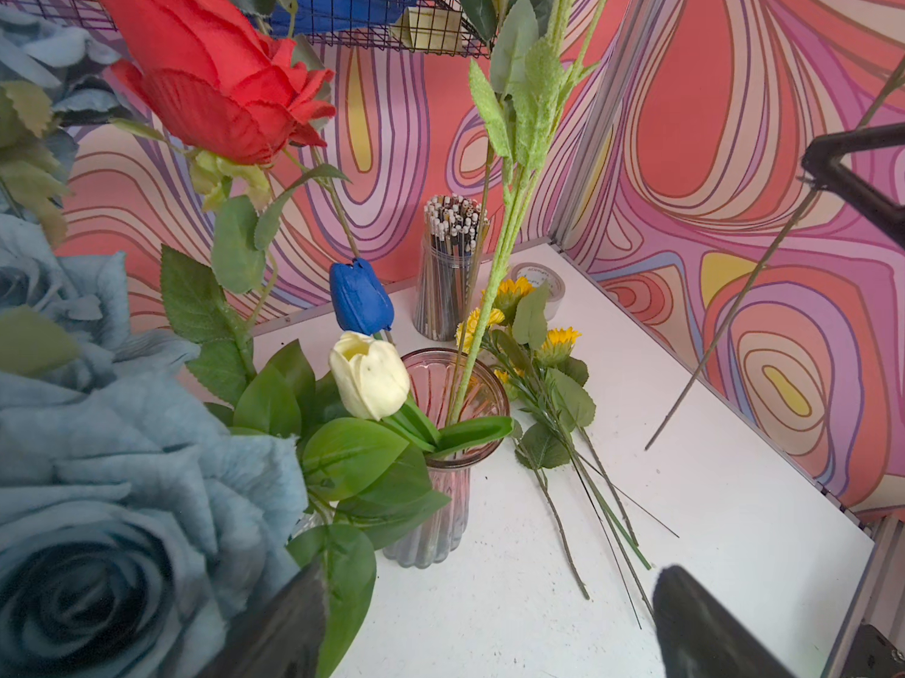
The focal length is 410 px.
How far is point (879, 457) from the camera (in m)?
0.602
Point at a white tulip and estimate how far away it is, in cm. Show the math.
Location: (366, 363)
Edge pixels: (351, 331), (387, 416)
Apparent span = sqrt((387 - 351)^2 + (416 - 331)^2) = 92 px
Actual span: about 4.1 cm
Depth = focal length * actual span / apparent span = 410 * 4.1 / 92 = 18.3 cm
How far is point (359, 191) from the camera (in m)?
0.569
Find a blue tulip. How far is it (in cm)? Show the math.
Location: (366, 312)
Edge pixels: (334, 303), (385, 291)
Apparent span = sqrt((385 - 334)^2 + (303 - 291)^2) = 52 px
Actual span: about 2.9 cm
Depth = focal length * actual span / apparent span = 410 * 2.9 / 52 = 22.9 cm
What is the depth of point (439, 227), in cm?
49.8
